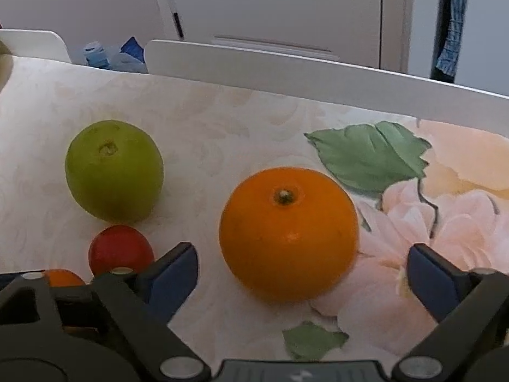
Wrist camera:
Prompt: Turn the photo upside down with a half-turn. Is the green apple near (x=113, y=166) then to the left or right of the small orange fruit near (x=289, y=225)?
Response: right

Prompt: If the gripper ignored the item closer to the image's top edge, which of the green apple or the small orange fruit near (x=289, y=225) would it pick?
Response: the small orange fruit

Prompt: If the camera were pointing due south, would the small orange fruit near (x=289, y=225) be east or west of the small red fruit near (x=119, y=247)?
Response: west

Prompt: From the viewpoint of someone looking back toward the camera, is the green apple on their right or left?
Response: right

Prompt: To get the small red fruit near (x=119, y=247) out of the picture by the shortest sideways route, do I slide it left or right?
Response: left

